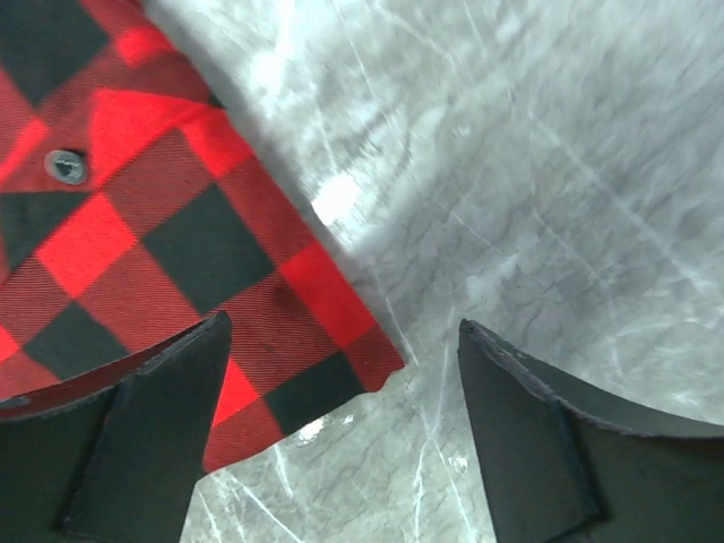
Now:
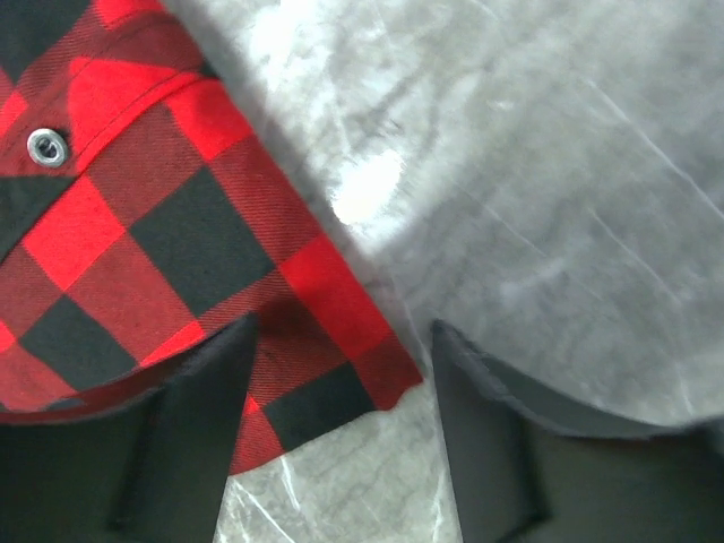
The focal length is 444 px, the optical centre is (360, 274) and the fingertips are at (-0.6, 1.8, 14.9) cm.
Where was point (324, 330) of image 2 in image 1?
[318, 323]
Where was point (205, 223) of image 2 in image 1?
[212, 232]
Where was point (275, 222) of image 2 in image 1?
[275, 230]
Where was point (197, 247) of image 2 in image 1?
[204, 253]
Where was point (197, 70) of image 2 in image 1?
[206, 101]
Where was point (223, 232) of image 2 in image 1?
[228, 239]
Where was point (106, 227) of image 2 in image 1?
[118, 238]
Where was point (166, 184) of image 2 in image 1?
[177, 198]
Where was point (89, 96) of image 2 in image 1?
[109, 122]
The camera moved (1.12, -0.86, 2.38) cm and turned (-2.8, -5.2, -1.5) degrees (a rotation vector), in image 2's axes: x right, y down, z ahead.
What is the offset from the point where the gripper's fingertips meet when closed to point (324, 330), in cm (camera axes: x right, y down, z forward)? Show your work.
Match in image 1: (318, 323)
Lens distortion: small
With the camera's turn undone = (318, 323) rotated by (2.8, 5.2, 1.5) degrees = (358, 300)
Parallax in x = 358 − 324 = 34 px
Pixels from centre = 358 − 360 = -2 px
Depth = (focal length × move right − pixels from centre × move ahead) ÷ parallax = (444 × 1.12 − (-2) × 2.38) ÷ 34 = (497.28 − (-4.76)) ÷ 34 = 502.04 ÷ 34 = 14.8 cm
Right of the camera = (x − centre x) × depth ÷ focal length = (324 − 360) × 14.8 ÷ 444 = -1.2 cm
Down from the camera = (y − centre y) × depth ÷ focal length = (330 − 274) × 14.8 ÷ 444 = 1.9 cm
Offset = (right, down, depth) − fingertips = (-1.2, 1.9, 14.8) − (-0.6, 1.8, 14.9) = (-0.6, 0.1, -0.1) cm
Would closing now pinch that exact spot? yes
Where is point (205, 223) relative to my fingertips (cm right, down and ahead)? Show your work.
Match in image 1: (212, 232)
Lens distortion: small
With the camera's turn undone = (212, 232) rotated by (2.8, 5.2, 1.5) degrees = (256, 208)
Parallax in x = 256 − 205 = 51 px
Pixels from centre = 256 − 360 = -104 px
Depth = (focal length × move right − pixels from centre × move ahead) ÷ parallax = (444 × 1.12 − (-104) × 2.38) ÷ 51 = (497.28 − (-247.52)) ÷ 51 = 744.8 ÷ 51 = 14.6 cm
Right of the camera = (x − centre x) × depth ÷ focal length = (205 − 360) × 14.6 ÷ 444 = -5.1 cm
Down from the camera = (y − centre y) × depth ÷ focal length = (223 − 274) × 14.6 ÷ 444 = -1.7 cm
Offset = (right, down, depth) − fingertips = (-5.1, -1.7, 14.6) − (-0.6, 1.8, 14.9) = (-4.5, -3.5, -0.3) cm
Would closing now pinch that exact spot? no
